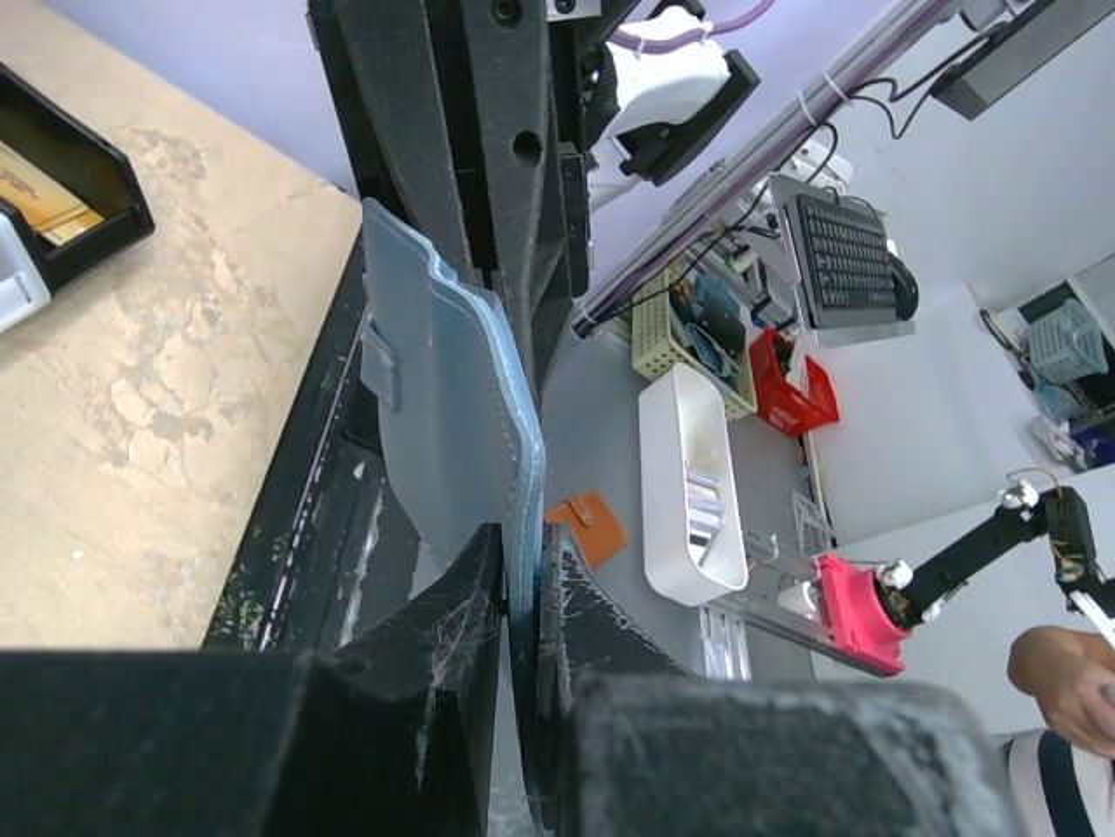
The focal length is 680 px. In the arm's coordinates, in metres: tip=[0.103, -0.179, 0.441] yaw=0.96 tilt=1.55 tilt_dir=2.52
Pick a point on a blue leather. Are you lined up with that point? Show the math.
Blue leather: pixel (445, 401)
Where the gripper would land if lowered straight down: below the image
Error right in the image ≈ -0.021 m
Error up in the image ≈ 0.034 m
Image right, in the arm's axes = (cos(yaw), sin(yaw)) = (cos(0.96), sin(0.96)) = (0.574, 0.819)
Image up, in the arm's axes = (-sin(yaw), cos(yaw)) = (-0.819, 0.574)
Move = error right × image right + error up × image up = -0.021 × (0.574, 0.819) + 0.034 × (-0.819, 0.574) = (-0.040, 0.002) m
Goal = tip + move = (0.103, -0.179) + (-0.040, 0.002) = (0.063, -0.177) m
Distance to move = √((-0.040)² + 0.002²) = 0.040 m
Lined up (within 0.02 m)? 0.040 ≥ 0.02, so no
